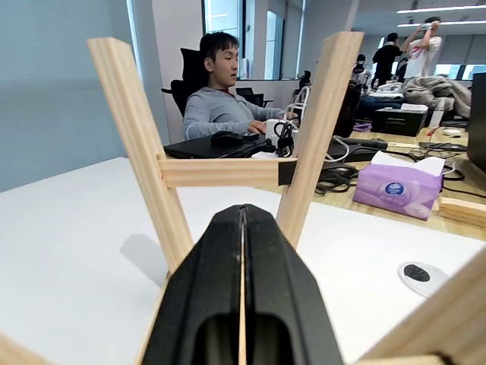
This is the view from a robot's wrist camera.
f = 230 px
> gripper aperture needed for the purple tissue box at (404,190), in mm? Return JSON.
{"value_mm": 80}
